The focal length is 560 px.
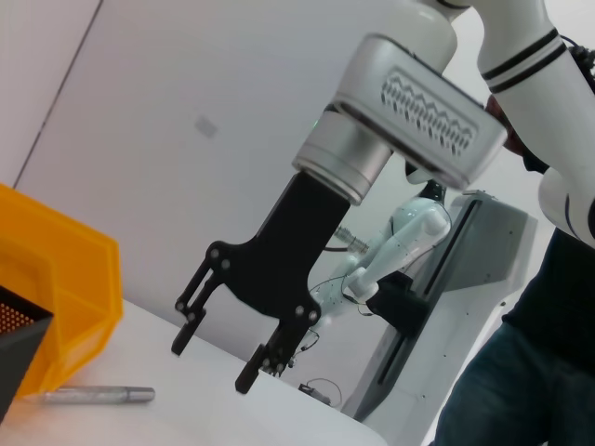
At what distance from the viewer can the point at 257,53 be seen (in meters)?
0.772

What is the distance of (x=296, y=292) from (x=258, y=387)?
0.293 metres

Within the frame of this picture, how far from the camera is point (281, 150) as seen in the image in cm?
78.9

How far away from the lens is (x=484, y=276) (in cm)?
192.1

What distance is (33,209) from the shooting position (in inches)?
20.03

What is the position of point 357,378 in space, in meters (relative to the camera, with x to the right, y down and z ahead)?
(0.270, 0.631, 2.333)

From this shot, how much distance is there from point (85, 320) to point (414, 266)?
166.3 centimetres

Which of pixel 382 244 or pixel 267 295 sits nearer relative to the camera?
pixel 267 295

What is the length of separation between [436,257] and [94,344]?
1.664 metres

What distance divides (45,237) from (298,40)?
0.436 m

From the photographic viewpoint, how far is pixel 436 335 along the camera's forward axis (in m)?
1.967

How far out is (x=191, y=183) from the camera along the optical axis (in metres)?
0.793

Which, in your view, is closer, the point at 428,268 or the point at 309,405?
the point at 309,405

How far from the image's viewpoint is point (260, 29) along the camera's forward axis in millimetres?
768

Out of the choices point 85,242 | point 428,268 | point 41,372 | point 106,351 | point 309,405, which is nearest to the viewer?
point 41,372

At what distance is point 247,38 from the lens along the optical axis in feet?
2.525

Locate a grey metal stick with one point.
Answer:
(98,395)

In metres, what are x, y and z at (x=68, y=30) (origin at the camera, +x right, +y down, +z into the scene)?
(-0.280, -0.246, 0.718)
